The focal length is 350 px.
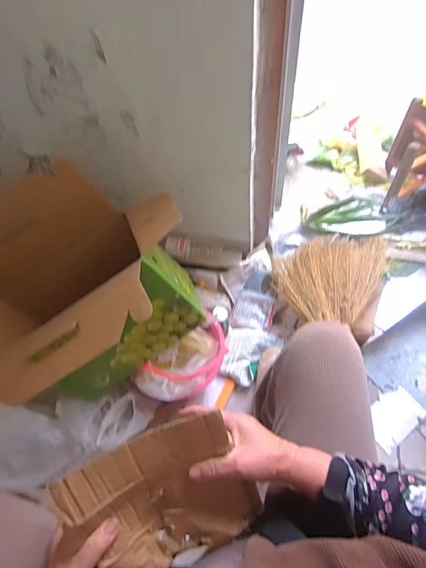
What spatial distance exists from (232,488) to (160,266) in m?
0.43

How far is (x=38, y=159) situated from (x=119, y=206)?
21.3 cm

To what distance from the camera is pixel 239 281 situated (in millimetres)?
1101

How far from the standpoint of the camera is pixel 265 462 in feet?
1.35

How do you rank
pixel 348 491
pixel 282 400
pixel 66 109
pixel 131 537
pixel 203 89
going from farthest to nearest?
pixel 66 109 → pixel 203 89 → pixel 282 400 → pixel 131 537 → pixel 348 491

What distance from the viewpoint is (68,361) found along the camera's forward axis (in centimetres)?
57.8

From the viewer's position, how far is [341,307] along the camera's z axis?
37.06 inches

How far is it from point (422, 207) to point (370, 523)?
114.5cm

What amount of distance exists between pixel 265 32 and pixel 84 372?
31.12 inches

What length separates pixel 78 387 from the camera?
840 mm

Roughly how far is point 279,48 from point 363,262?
585 millimetres

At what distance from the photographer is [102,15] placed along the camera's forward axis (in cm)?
60.1

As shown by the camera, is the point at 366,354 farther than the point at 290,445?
Yes

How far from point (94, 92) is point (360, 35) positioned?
4.829 ft

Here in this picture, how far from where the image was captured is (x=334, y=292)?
0.95 meters

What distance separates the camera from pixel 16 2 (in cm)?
62.5

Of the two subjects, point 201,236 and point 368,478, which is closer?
point 368,478

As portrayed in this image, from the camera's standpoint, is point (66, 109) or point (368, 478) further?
point (66, 109)

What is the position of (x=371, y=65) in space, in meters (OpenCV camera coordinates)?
(0.760, -1.048, 1.604)

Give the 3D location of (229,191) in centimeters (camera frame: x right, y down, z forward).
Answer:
(4.5, -23.1, 87.4)

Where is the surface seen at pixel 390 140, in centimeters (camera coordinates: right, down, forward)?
(82.6, -66.7, 154.8)

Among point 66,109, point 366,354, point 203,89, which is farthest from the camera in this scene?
point 366,354

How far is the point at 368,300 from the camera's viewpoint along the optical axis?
94.6cm
